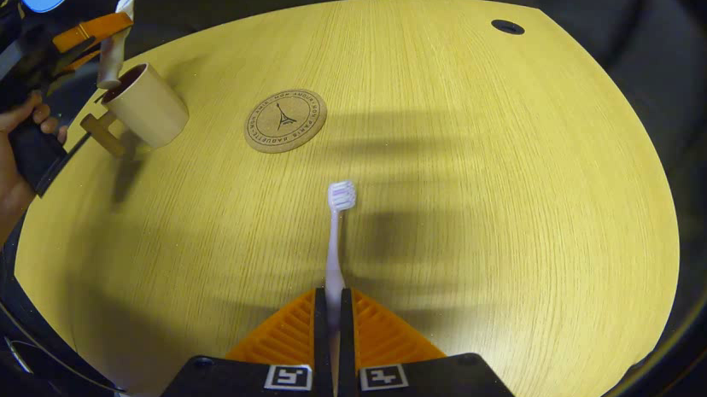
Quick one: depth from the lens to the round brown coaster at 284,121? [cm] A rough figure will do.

28 cm

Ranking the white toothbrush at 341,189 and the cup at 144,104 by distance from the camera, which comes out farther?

the cup

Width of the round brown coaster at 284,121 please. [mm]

92 mm

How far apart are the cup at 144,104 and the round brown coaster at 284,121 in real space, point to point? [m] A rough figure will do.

0.17 m

